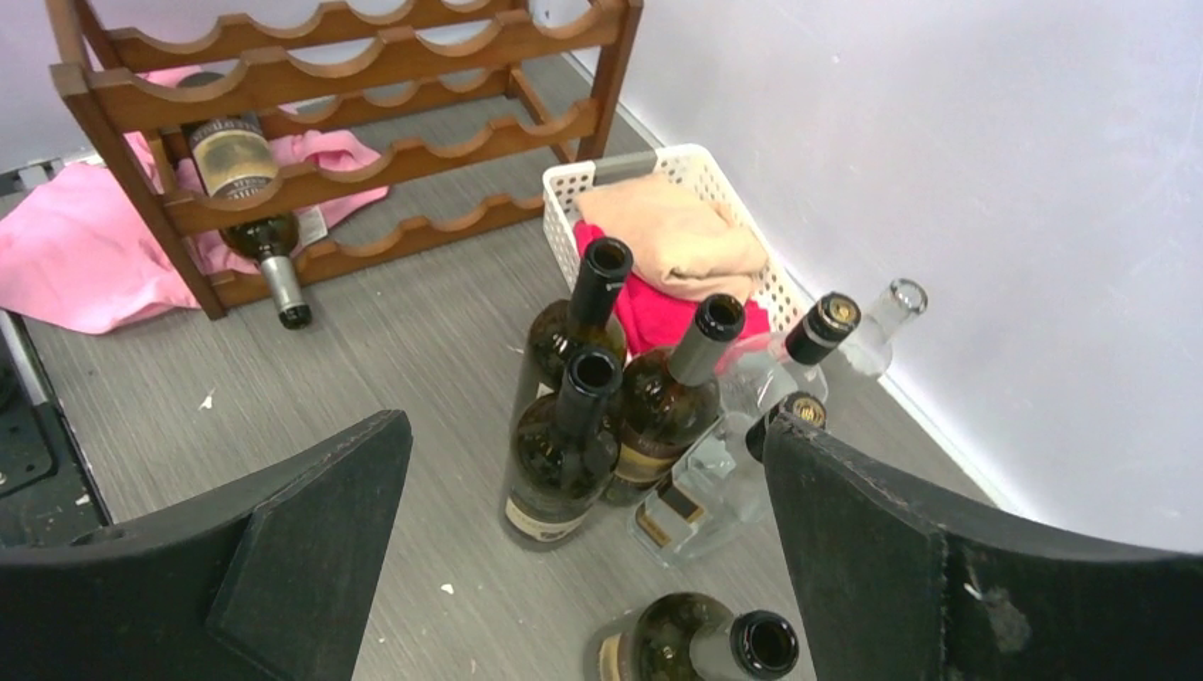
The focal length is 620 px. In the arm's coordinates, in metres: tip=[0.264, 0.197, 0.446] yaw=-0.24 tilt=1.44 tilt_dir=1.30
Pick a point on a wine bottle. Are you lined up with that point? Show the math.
Wine bottle: at (562, 443)
Spot straight below the gripper: (482, 639)
Offset right in the image ≈ 0.029 m
Offset up in the image ≈ 0.086 m
Image right, in the arm's axes = (cos(yaw), sin(yaw)) = (cos(-0.24), sin(-0.24)) = (0.971, -0.238)
Image up, in the arm's axes = (-sin(yaw), cos(yaw)) = (0.238, 0.971)
Move = offset right × image right + offset up × image up = 0.029 × (0.971, -0.238) + 0.086 × (0.238, 0.971) = (0.049, 0.077) m
New position = tip + move = (0.264, 0.197) + (0.049, 0.077) = (0.313, 0.274) m
Distance to move = √(0.049² + 0.077²) = 0.091 m
Lined up (within 0.02 m)? 0.091 ≥ 0.02, so no
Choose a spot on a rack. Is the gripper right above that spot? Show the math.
Rack: at (118, 105)
Spot straight below the gripper: (482, 639)
Offset right in the image ≈ -0.277 m
Offset up in the image ≈ 0.281 m
Image right, in the arm's axes = (cos(yaw), sin(yaw)) = (cos(-0.24), sin(-0.24)) = (0.971, -0.238)
Image up, in the arm's axes = (-sin(yaw), cos(yaw)) = (0.238, 0.971)
Move = offset right × image right + offset up × image up = -0.277 × (0.971, -0.238) + 0.281 × (0.238, 0.971) = (-0.202, 0.339) m
New position = tip + move = (0.264, 0.197) + (-0.202, 0.339) = (0.062, 0.536) m
Distance to move = √((-0.202)² + 0.339²) = 0.395 m
Lined up (within 0.02 m)? 0.395 ≥ 0.02, so no
